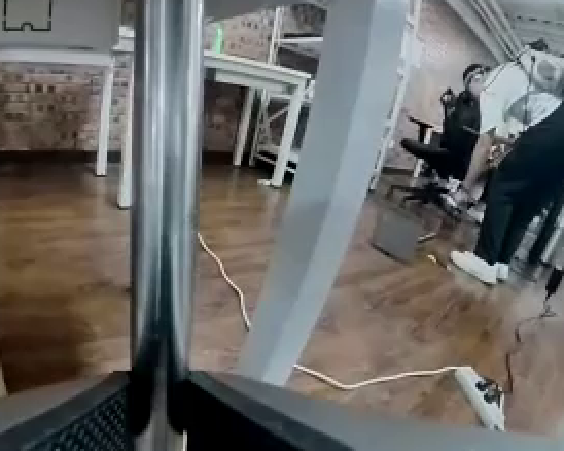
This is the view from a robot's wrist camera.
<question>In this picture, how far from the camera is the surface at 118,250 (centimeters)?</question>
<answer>89.4</answer>
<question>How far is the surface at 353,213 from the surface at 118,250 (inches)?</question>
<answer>32.7</answer>
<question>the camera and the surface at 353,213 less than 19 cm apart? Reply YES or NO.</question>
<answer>NO</answer>
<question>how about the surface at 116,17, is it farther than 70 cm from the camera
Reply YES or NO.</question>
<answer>NO</answer>
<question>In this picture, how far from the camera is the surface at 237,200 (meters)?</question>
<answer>1.630</answer>
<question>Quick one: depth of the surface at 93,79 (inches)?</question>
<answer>56.2</answer>
